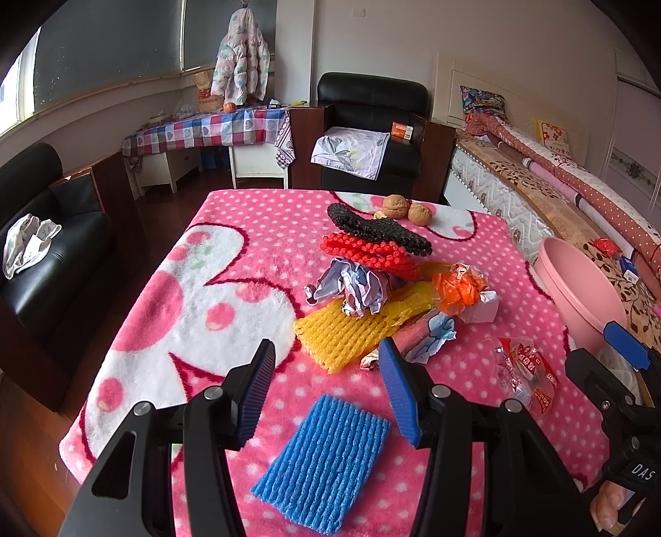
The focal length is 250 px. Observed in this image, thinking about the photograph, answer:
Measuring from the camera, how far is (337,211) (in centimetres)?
19.9

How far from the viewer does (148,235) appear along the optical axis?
1184 mm

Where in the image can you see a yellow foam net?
(343, 335)

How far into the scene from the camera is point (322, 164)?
1.29 metres

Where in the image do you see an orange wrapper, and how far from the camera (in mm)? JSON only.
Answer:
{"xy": [463, 288], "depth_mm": 196}

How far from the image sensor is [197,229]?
31.0cm

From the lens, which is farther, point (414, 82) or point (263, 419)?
point (414, 82)

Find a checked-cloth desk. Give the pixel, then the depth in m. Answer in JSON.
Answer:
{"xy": [207, 131], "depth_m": 1.230}

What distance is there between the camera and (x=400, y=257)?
0.16 metres

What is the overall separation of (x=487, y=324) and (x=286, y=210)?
0.994 ft

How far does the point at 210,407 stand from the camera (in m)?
0.07

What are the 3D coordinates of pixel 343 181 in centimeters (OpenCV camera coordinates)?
(8.4, -56.7, 139.0)

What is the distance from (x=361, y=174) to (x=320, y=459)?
1.37 meters

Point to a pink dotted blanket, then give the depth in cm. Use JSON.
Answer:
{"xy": [256, 231], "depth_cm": 32.0}

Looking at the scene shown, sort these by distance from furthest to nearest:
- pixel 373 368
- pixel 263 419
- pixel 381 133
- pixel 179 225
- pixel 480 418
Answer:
pixel 381 133 > pixel 179 225 > pixel 373 368 > pixel 263 419 > pixel 480 418

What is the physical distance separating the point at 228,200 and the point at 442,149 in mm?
1276

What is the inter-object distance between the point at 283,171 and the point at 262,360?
1.53m

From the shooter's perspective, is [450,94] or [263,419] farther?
[450,94]

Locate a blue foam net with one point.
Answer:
(326, 463)

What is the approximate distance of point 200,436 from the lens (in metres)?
0.05

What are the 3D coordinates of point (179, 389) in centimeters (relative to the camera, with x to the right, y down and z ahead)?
(-11.8, 8.5, 16.2)

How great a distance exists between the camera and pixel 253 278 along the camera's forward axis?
0.26 metres
